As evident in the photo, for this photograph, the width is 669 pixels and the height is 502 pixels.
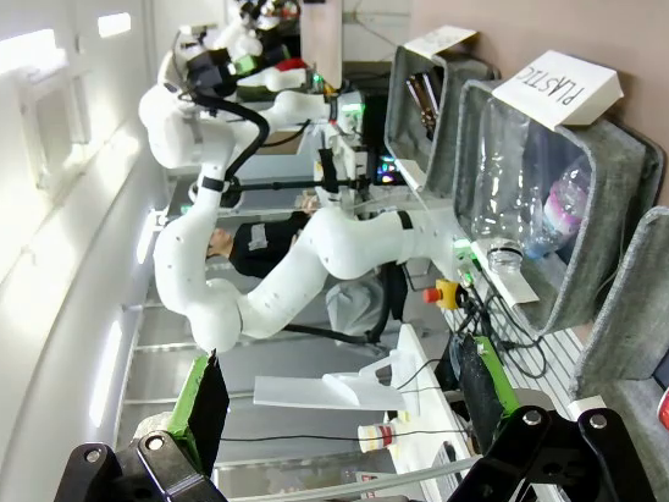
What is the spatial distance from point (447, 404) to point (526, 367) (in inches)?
9.62

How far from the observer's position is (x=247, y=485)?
2970 mm

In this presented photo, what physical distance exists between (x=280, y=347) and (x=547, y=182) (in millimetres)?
3612

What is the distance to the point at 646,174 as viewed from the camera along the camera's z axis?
34.9 centimetres

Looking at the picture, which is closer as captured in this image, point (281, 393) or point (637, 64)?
point (637, 64)

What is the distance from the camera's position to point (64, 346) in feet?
7.754

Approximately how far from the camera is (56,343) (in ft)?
7.456

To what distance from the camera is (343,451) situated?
3.218 m

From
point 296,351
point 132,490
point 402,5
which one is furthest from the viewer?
point 296,351

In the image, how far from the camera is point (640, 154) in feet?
1.115

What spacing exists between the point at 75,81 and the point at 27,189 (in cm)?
110.6

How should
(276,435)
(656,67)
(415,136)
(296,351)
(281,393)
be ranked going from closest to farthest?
(656,67) < (415,136) < (281,393) < (276,435) < (296,351)

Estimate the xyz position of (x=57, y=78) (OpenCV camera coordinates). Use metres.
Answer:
(-1.848, -1.161, 2.421)

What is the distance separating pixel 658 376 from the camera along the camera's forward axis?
353 mm

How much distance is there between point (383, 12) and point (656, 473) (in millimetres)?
2018

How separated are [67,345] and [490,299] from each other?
255.0cm

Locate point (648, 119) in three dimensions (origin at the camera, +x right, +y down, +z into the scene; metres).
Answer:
(0.316, -0.132, 0.354)

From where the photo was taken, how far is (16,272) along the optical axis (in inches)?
74.69

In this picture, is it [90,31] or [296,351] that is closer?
[90,31]

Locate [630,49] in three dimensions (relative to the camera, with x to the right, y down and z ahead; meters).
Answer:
(0.309, -0.209, 0.356)

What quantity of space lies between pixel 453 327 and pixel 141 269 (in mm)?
3650

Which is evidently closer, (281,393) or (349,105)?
(281,393)

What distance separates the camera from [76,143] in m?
2.756
